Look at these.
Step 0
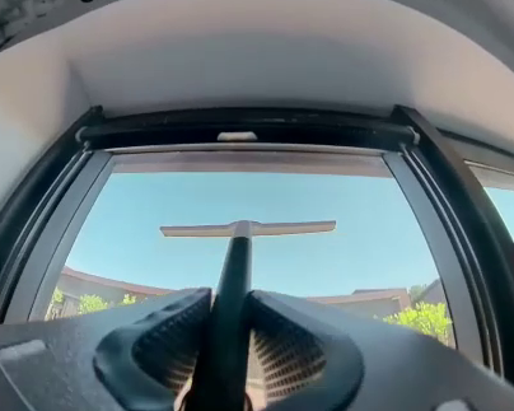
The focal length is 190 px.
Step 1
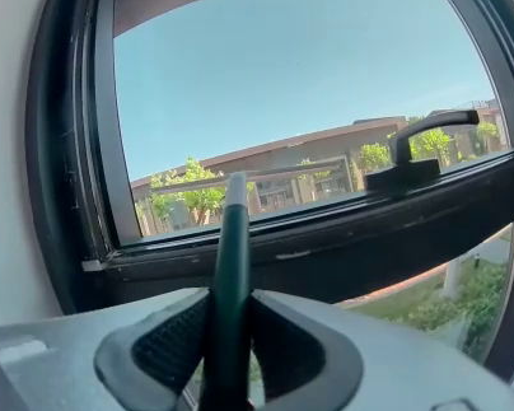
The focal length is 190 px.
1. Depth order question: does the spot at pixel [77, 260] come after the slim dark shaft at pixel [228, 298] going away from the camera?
Yes.
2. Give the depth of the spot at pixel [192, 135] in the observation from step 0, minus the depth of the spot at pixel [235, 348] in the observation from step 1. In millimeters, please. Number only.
277
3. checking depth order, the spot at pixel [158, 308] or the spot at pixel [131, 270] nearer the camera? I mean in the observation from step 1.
spot at pixel [158, 308]
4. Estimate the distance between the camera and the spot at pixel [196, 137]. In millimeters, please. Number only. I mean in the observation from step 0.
362
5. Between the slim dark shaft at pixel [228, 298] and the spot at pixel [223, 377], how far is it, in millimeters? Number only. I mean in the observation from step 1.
40
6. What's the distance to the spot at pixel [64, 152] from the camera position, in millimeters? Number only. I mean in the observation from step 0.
304
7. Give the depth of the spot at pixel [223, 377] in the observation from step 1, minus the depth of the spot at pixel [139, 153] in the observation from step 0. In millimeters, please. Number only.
-385
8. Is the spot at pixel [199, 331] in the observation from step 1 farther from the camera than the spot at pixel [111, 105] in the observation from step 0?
No.
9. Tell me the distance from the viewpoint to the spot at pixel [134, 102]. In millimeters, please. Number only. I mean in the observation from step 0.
421
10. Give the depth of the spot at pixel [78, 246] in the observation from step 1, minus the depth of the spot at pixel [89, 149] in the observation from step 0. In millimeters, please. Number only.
-183
